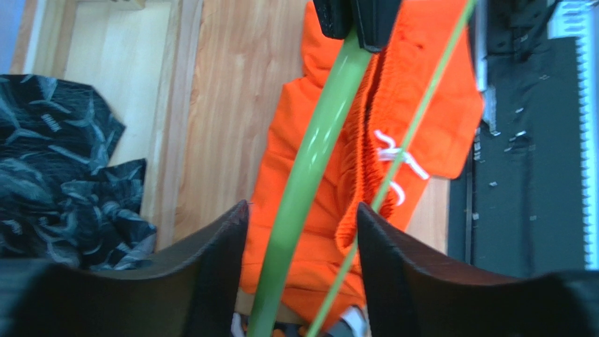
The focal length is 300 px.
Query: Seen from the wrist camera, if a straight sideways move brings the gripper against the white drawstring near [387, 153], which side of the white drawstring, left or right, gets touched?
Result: Left.
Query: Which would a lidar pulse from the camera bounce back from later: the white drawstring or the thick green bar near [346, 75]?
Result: The white drawstring.
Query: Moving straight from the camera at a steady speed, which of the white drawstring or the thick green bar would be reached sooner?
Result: The thick green bar.
